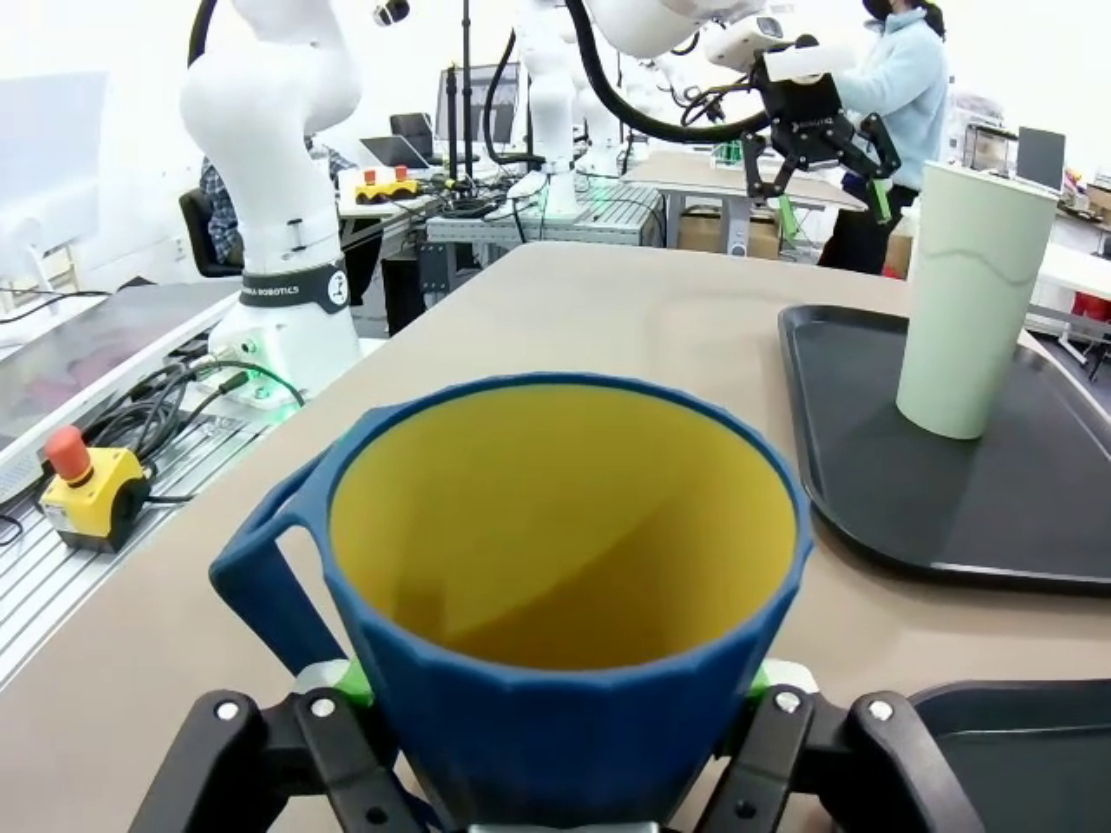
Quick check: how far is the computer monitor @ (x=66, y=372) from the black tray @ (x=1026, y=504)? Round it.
They're about 99 centimetres apart.
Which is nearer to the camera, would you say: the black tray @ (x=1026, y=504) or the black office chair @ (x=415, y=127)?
The nearer one is the black tray.
